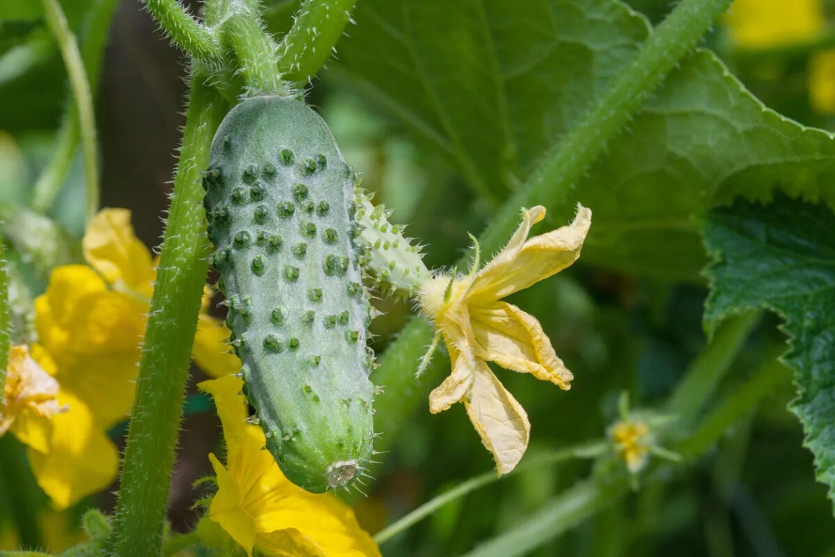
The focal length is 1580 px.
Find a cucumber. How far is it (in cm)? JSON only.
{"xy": [293, 286], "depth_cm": 29.6}
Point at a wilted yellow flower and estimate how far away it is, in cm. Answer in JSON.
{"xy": [501, 331], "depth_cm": 31.8}
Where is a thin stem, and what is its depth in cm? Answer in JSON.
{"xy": [476, 485], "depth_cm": 40.3}
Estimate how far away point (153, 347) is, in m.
0.329
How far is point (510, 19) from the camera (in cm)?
42.4
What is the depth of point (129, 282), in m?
0.392
